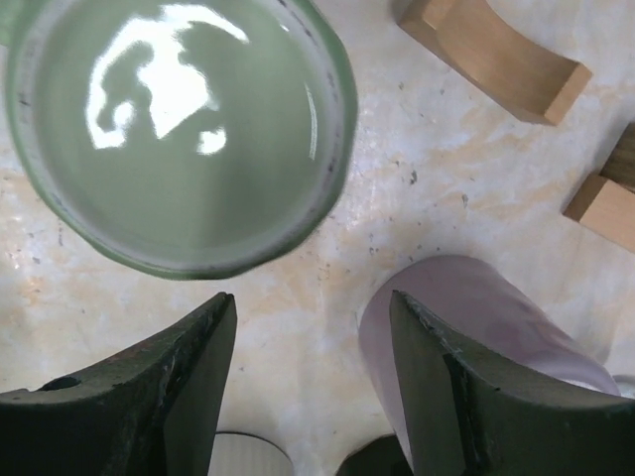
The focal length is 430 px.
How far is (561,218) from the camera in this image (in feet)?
0.730

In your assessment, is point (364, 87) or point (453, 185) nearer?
point (364, 87)

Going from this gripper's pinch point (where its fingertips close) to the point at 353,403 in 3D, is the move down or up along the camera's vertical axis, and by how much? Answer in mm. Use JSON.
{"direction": "down", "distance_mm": 73}

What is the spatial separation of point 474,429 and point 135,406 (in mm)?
56

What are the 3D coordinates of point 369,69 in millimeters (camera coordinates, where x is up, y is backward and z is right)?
(72, -183, 22)

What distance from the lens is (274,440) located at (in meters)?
0.247

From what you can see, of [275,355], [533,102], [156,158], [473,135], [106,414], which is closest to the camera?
[106,414]

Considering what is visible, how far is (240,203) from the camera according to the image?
104mm

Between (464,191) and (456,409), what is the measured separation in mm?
148

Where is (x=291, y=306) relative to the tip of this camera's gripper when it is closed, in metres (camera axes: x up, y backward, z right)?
(-0.013, -0.069, -0.011)

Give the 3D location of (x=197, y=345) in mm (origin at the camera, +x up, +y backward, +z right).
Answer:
(-26, -105, -29)

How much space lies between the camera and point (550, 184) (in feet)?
0.704

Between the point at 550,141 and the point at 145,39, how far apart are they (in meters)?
0.189

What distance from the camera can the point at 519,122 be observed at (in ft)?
0.657

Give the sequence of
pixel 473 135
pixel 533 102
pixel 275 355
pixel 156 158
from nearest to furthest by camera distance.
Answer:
pixel 156 158, pixel 533 102, pixel 473 135, pixel 275 355

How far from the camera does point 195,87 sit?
0.094 m

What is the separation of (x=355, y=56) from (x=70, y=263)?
0.508ft

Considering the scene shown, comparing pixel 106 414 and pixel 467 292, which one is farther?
pixel 467 292

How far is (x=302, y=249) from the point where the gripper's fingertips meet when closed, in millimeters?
61

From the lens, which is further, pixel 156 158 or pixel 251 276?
pixel 251 276

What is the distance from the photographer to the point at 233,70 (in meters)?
0.094

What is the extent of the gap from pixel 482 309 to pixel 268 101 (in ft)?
0.411

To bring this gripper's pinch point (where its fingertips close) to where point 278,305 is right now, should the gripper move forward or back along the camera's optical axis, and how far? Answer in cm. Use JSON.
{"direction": "forward", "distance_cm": 6.7}

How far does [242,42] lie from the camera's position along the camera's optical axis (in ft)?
0.302

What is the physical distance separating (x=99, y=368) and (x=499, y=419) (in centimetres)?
7.3

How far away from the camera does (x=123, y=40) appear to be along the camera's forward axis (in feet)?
0.293

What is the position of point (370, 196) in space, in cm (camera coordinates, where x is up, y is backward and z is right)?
(1.9, -20.3, 2.5)
